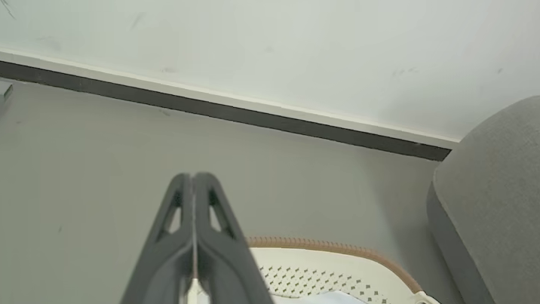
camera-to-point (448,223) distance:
70.3 cm
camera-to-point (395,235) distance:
78.7 cm
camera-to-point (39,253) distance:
48.4 cm
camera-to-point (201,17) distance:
71.4 cm
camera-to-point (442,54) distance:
84.0 cm
